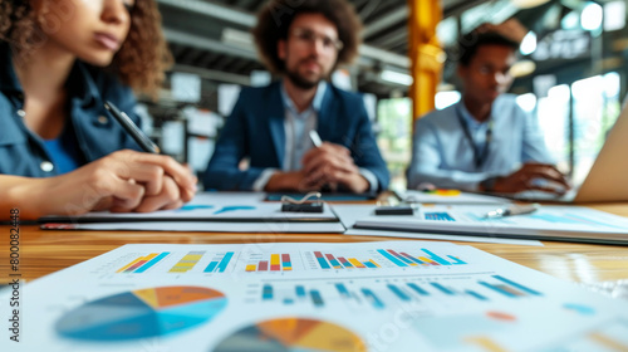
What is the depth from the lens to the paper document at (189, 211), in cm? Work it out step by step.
Opposite edges: (39, 218), (337, 217)
Physical span across the view ≈ 38.9 cm
Span in the image = √((337 - 39)² + (218 - 217)²) = 298 px
Focal length ≈ 330 px
Distance = focal length × physical span / span in the image = 330 × 38.9 / 298 = 43.1 cm
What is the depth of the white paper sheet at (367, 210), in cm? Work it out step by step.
Opposite edges: (345, 231), (542, 243)
Physical span across the view ≈ 20.4 cm
Span in the image = √((542 - 345)² + (243 - 231)²) = 197 px
Distance = focal length × physical span / span in the image = 330 × 20.4 / 197 = 34.2 cm
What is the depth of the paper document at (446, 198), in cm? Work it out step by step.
Opposite edges: (397, 196), (506, 198)
Physical span across the view ≈ 20.6 cm
Span in the image = √((506 - 397)² + (198 - 196)²) = 109 px
Distance = focal length × physical span / span in the image = 330 × 20.6 / 109 = 62.4 cm
